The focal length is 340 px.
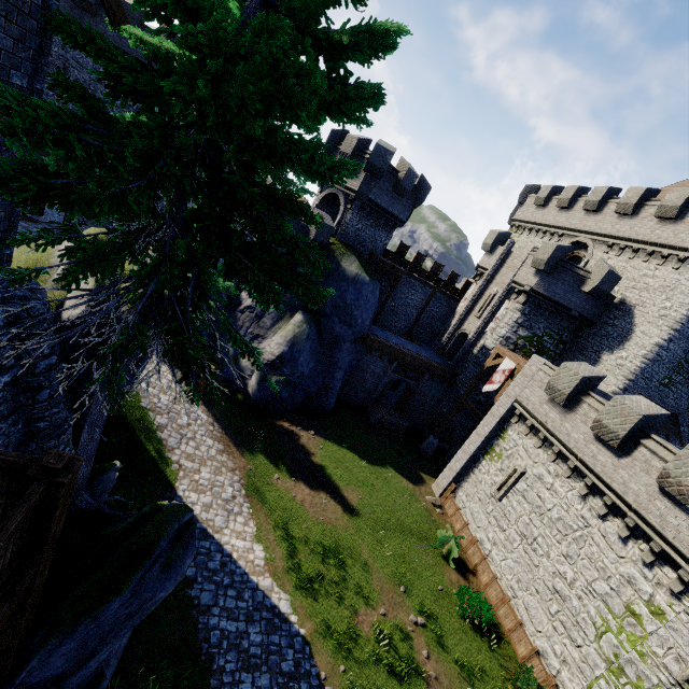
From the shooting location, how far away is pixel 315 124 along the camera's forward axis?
480 centimetres

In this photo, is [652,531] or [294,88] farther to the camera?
[652,531]

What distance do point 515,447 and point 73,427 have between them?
20.7 m

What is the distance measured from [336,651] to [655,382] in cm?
2303

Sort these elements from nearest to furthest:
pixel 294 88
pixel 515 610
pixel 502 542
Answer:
pixel 294 88 → pixel 515 610 → pixel 502 542

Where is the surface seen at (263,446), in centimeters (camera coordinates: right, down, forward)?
(-443, 555, 1878)

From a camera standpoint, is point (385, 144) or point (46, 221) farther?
point (46, 221)

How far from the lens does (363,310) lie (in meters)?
24.9

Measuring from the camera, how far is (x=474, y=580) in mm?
17781

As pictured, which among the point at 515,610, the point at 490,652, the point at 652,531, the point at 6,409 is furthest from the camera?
the point at 515,610

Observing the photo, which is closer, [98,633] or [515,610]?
[98,633]

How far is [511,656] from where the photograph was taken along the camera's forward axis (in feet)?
49.1

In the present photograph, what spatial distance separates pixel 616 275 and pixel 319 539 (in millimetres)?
23621

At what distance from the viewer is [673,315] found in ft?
65.8

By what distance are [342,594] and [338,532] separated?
2.79 metres

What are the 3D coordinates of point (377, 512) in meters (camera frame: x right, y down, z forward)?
(1.76, 9.01, 18.42)

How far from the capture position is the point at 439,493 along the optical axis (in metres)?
22.1

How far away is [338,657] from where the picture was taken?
38.3ft

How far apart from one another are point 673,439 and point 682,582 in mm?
17009

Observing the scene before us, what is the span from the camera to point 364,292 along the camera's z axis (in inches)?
969

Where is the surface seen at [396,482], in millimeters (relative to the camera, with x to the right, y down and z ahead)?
(3256, 8627, 21484)

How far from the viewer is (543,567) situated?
1562cm

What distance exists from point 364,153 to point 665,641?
2784 cm
